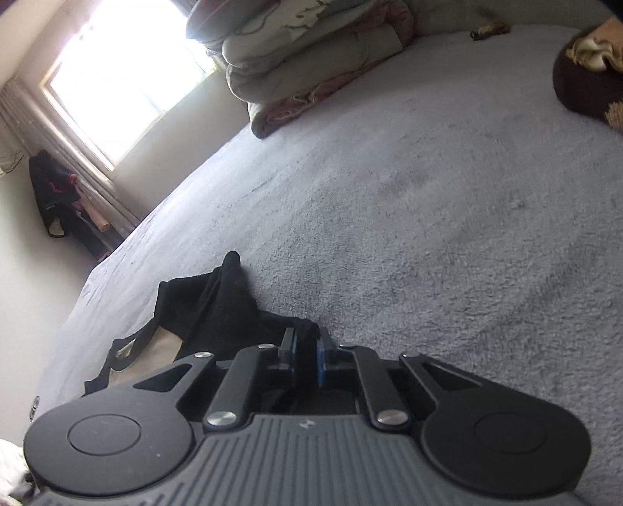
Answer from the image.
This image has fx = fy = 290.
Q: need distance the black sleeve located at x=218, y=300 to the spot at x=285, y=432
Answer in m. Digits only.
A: 0.18
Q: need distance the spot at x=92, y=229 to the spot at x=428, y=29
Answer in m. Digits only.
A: 2.64
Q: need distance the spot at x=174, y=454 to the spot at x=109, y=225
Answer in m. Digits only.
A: 2.66
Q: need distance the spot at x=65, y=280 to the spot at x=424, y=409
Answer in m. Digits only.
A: 2.67
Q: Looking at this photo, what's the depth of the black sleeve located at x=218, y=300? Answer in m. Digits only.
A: 0.22
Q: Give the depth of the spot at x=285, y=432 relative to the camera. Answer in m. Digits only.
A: 0.05
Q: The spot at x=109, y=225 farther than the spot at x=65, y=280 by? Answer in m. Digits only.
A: 0.29
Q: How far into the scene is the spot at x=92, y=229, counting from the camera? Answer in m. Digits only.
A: 1.98
